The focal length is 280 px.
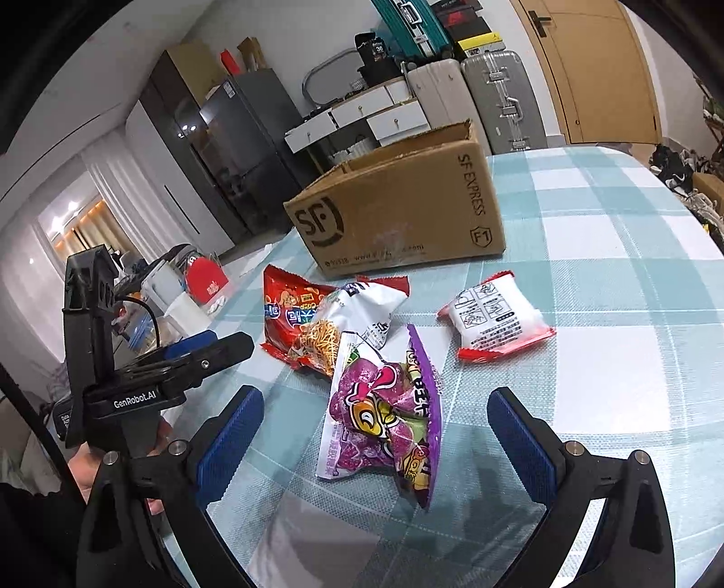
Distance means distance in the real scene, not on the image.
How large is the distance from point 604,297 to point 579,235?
0.292 ft

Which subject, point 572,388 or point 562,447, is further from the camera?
point 572,388

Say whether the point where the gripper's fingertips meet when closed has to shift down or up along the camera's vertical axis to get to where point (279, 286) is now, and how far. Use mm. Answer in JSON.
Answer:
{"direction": "up", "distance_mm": 61}

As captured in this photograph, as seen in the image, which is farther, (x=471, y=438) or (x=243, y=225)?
(x=243, y=225)

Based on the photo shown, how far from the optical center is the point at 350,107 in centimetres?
150.5

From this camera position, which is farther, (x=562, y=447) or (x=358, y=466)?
(x=358, y=466)

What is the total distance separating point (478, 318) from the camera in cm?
17.1

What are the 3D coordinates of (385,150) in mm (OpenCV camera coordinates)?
(16, -235, 356)

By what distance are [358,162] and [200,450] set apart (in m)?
0.42

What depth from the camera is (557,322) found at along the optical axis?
16.7cm

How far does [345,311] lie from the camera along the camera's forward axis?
20.2 centimetres

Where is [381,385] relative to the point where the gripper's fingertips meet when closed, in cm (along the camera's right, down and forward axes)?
(0.2, 0.0, 0.5)

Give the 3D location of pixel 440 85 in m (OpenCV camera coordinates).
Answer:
(0.399, -1.366, 1.224)

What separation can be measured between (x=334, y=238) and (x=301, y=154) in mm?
2236

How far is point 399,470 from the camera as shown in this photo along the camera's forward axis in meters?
0.12

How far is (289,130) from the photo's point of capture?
1.92 metres

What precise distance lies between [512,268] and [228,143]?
2714mm

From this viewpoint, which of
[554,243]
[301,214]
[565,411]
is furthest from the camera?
[301,214]

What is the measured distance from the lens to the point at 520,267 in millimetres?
222

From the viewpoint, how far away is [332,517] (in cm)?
13.8

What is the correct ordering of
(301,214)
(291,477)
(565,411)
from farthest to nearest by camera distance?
1. (301,214)
2. (291,477)
3. (565,411)

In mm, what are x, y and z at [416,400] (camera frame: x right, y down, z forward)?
(20, 42, 125)

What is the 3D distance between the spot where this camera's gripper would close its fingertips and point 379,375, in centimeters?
1.2

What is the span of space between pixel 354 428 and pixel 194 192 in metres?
3.56

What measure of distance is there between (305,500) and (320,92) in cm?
262.3

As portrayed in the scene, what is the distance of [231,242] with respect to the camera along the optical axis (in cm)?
307.5

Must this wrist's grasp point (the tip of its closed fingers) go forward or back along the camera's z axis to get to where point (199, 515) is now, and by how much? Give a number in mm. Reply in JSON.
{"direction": "back", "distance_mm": 86}
